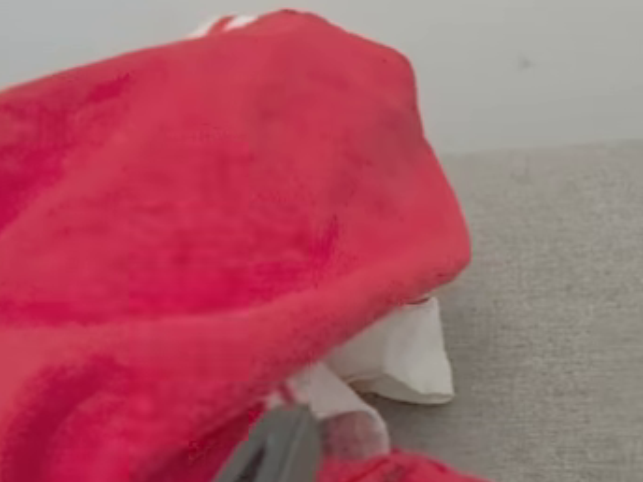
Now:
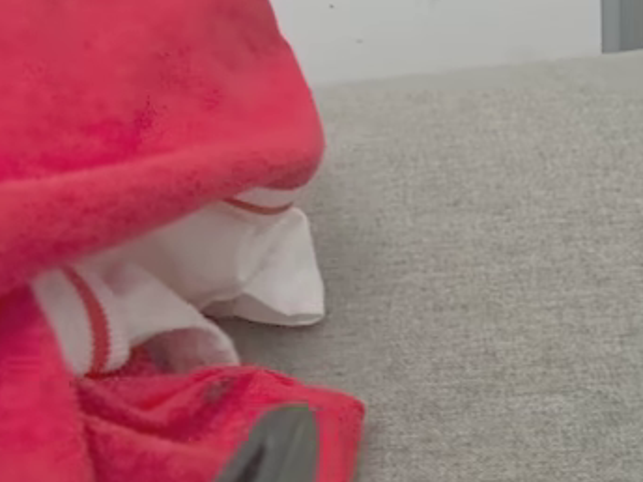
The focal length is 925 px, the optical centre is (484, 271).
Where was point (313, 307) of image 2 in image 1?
[443, 387]
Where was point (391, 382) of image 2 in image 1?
[518, 464]
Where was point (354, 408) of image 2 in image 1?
out of view
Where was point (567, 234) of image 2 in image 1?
out of view
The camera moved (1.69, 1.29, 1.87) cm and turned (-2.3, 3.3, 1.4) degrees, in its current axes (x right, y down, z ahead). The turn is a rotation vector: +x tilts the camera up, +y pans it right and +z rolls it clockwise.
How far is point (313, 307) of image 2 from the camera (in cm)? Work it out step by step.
Match in image 1: (443, 387)
Lens distortion: small
Corrected for the turn = (443, 387) rotated by (2.3, -3.3, -1.4) degrees = (392, 351)
Disparity in x = 392 - 313 = 79 px
Pixels from centre = 392 - 484 = -92 px
Depth = (focal length × move right - pixels from centre × move ahead) / disparity = (925 × 1.69 - (-92) × 1.87) / 79 = (1563.25 - (-172.04)) / 79 = 1735.29 / 79 = 22.0 cm
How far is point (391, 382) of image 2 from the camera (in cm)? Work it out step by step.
Match in image 1: (518, 464)
Lens distortion: small
Corrected for the turn = (518, 464) rotated by (2.3, -3.3, -1.4) degrees = (469, 425)
Disparity in x = 469 - 391 = 78 px
Pixels from centre = 469 - 484 = -15 px
Depth = (focal length × move right - pixels from centre × move ahead) / disparity = (925 × 1.69 - (-15) × 1.87) / 78 = (1563.25 - (-28.05)) / 78 = 1591.3 / 78 = 20.4 cm
